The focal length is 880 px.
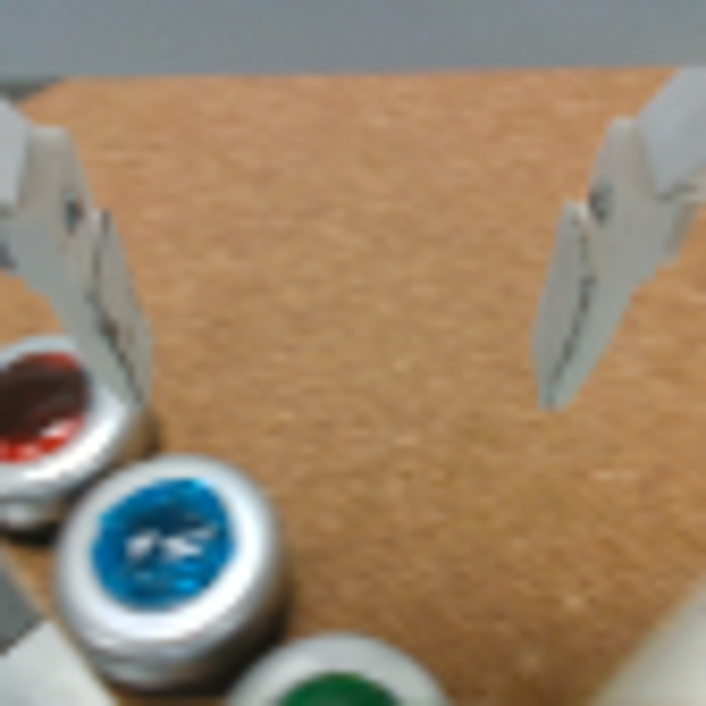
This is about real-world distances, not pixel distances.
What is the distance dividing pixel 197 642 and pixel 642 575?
0.472 feet

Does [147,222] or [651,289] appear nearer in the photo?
[651,289]

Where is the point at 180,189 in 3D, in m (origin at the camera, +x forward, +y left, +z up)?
(0.418, 0.085, 0.078)

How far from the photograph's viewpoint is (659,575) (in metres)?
0.29

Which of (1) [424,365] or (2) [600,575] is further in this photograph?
(1) [424,365]

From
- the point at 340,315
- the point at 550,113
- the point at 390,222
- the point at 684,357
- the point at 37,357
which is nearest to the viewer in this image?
the point at 37,357

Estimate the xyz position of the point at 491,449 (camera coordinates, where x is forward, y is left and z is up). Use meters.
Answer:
(0.322, -0.047, -0.035)

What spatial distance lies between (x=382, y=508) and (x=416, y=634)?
46mm

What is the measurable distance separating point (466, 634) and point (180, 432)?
0.426ft

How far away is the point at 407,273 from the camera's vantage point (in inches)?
14.79

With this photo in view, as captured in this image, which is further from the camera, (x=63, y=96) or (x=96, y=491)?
(x=63, y=96)

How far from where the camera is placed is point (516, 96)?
1.440 feet

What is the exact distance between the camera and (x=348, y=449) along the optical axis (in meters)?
0.33

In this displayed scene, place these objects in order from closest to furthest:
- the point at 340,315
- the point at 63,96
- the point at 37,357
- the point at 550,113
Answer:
the point at 37,357 < the point at 340,315 < the point at 550,113 < the point at 63,96

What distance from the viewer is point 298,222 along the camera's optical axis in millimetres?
399

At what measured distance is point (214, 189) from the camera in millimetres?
416

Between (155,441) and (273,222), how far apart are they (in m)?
0.12

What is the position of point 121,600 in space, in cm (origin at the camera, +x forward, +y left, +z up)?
(25.2, 6.8, -7.0)

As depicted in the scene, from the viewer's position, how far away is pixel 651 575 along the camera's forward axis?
290mm

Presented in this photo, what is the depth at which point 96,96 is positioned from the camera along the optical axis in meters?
0.47

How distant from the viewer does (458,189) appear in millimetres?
404

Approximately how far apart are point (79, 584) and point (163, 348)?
125mm

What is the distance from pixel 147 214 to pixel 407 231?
0.12 meters
